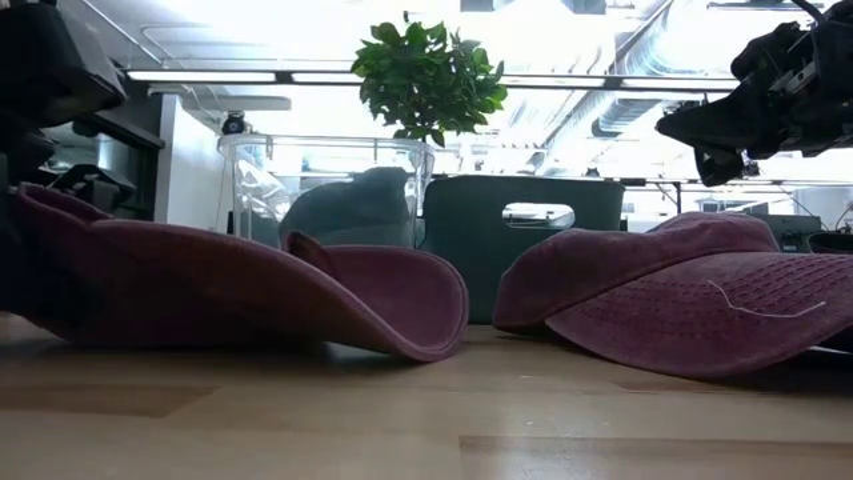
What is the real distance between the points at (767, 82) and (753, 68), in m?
0.019
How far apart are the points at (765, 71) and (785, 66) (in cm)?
1.8
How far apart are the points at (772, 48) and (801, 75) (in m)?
0.076
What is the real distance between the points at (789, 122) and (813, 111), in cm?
5.0
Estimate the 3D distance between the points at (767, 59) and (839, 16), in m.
0.073
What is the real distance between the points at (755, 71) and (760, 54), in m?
0.018
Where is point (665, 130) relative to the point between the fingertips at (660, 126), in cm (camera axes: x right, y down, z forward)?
0.2, 0.5, -0.6
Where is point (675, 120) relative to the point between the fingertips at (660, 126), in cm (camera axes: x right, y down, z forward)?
0.9, -0.3, -0.8
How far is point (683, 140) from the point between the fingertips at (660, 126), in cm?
2.6
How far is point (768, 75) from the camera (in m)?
0.403
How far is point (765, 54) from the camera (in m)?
0.397
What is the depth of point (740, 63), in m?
0.429
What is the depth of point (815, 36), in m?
0.318
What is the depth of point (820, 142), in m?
0.384
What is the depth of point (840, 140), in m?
0.380
